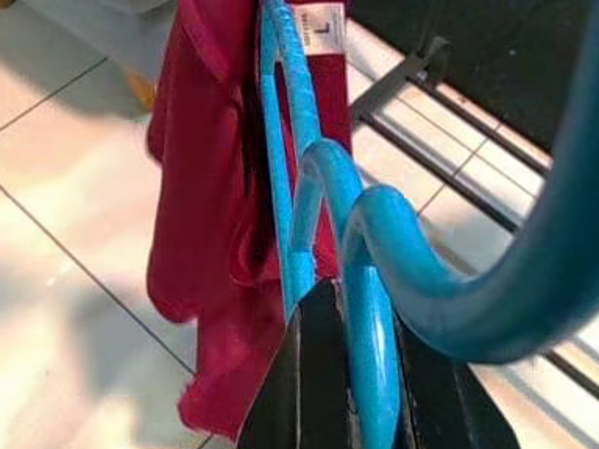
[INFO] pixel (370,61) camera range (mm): 1085
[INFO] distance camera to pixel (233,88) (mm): 231
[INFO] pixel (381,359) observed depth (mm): 73
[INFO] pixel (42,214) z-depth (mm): 905
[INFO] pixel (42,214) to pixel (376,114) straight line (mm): 535
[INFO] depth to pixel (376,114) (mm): 1016
